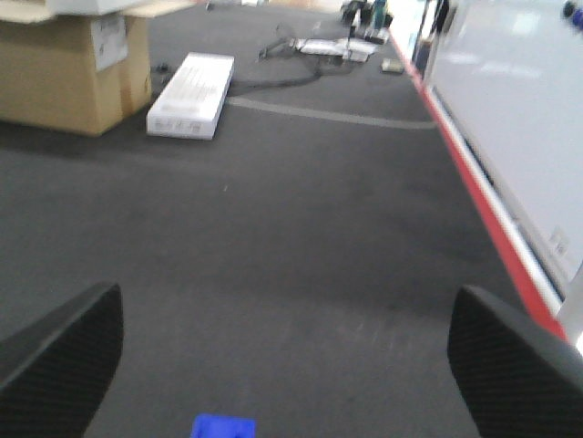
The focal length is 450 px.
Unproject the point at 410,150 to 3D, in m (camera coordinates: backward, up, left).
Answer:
(-1.059, 0.127, -0.278)

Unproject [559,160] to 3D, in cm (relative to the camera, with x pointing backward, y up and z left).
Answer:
(-68.7, 6.6, -40.4)

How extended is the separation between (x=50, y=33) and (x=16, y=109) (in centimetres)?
19.7

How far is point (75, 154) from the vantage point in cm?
86.1

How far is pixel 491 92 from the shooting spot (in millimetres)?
1010

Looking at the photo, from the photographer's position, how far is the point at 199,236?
672mm

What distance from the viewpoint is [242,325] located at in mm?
528

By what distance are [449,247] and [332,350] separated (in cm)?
30.6

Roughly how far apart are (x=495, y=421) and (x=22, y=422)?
3.67 inches

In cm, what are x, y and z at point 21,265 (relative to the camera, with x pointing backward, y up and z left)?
(-57.9, -7.7, 34.3)

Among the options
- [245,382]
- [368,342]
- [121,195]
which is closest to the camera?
[245,382]

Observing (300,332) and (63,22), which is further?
(63,22)

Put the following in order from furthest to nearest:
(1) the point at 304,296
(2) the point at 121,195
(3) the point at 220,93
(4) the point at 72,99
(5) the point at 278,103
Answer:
(5) the point at 278,103
(3) the point at 220,93
(4) the point at 72,99
(2) the point at 121,195
(1) the point at 304,296

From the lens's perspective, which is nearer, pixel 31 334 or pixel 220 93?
pixel 31 334

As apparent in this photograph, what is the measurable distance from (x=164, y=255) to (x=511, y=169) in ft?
2.109

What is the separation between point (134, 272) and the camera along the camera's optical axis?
58.9 cm

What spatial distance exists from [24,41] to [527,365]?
1.003 meters

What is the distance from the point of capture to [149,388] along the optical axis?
1.456 ft

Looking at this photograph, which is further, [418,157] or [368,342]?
[418,157]

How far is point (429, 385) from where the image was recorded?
48.0cm

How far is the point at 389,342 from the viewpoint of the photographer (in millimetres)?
526

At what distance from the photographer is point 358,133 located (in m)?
1.123

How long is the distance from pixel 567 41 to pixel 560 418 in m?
0.805
